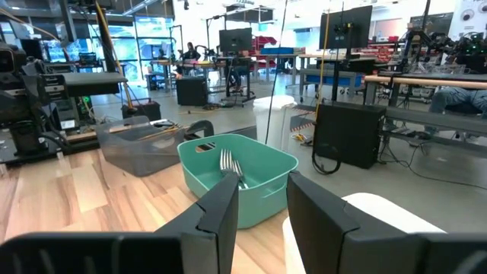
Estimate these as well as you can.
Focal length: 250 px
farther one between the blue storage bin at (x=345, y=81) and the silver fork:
The blue storage bin.
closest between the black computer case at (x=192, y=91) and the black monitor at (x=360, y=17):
The black monitor.
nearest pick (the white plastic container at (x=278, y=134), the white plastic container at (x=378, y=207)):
The white plastic container at (x=378, y=207).
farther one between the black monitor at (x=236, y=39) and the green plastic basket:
The black monitor.
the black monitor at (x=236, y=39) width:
311 mm.
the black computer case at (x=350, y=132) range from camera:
2227 mm.
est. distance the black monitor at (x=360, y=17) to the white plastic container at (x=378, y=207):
2767 mm.
